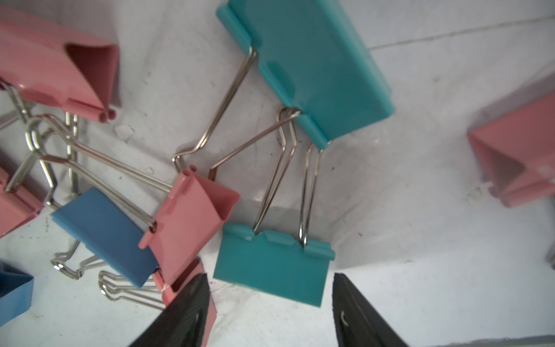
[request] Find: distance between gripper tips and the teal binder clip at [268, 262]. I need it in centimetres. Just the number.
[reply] 1.7
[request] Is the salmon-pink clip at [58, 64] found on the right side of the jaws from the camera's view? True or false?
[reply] false
